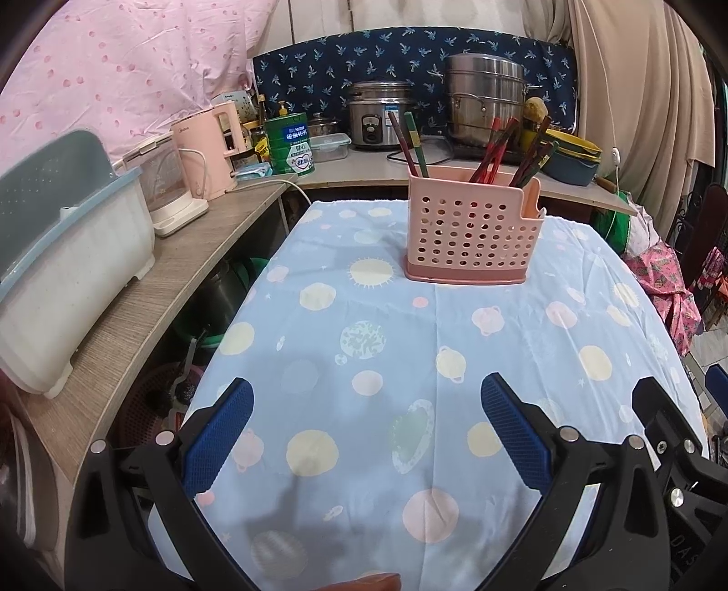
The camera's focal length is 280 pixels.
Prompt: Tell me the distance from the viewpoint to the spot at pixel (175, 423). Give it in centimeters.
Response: 48.0

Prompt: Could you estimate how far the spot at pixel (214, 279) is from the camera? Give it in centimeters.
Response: 57.5

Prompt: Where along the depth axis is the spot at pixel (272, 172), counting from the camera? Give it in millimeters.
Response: 726

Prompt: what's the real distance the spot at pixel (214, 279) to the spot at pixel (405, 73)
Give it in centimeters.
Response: 105.0

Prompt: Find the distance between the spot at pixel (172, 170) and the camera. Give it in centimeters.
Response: 53.5

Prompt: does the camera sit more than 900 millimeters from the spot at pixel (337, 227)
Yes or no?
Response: no

